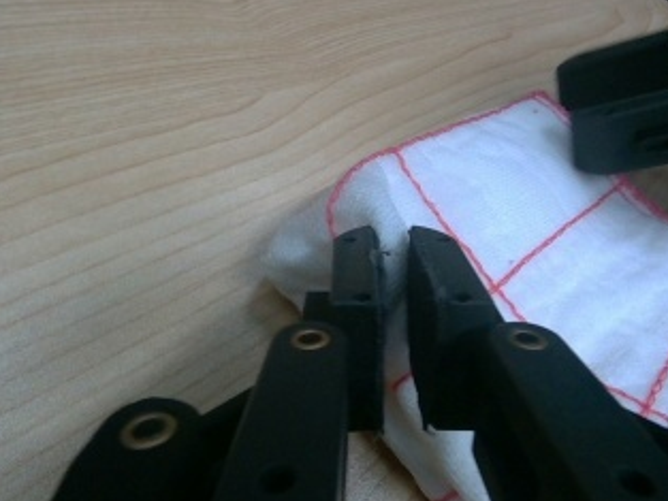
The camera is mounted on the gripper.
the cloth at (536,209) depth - 134 millimetres.
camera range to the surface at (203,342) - 109 millimetres.
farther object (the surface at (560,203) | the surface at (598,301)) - The surface at (560,203).
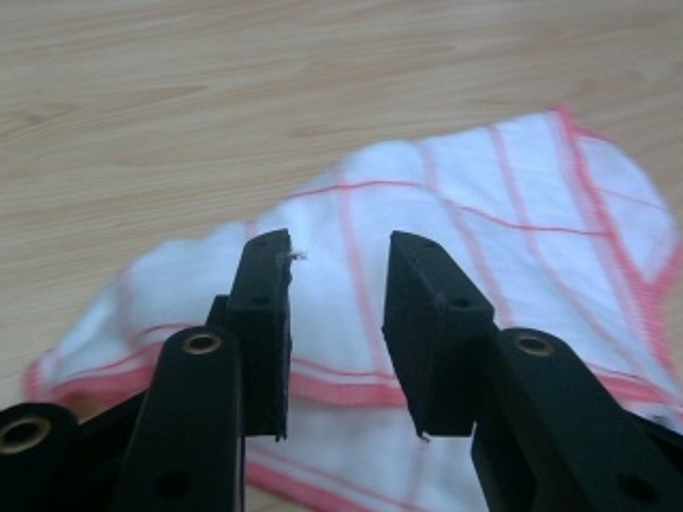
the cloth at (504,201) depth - 242 millimetres.
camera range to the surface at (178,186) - 214 millimetres.
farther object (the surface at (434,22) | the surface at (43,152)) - The surface at (434,22).
